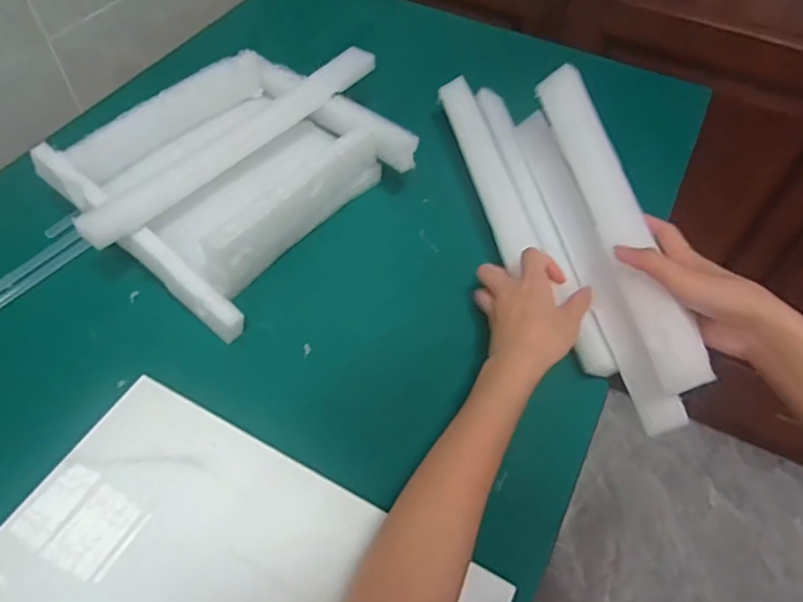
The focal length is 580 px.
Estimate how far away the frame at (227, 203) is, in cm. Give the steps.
Edges: (148, 270), (372, 54)
Actual size ≈ 28.6 cm
Apparent size = √((372 - 148)² + (270 - 54)²) = 311 px
Depth = focal length × actual size / apparent size = 580 × 28.6 / 311 = 53.3 cm
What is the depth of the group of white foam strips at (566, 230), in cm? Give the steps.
Edges: (490, 88), (650, 436)
Actual size ≈ 31.5 cm
Apparent size = √((650 - 490)² + (436 - 88)²) = 383 px
Depth = focal length × actual size / apparent size = 580 × 31.5 / 383 = 47.7 cm
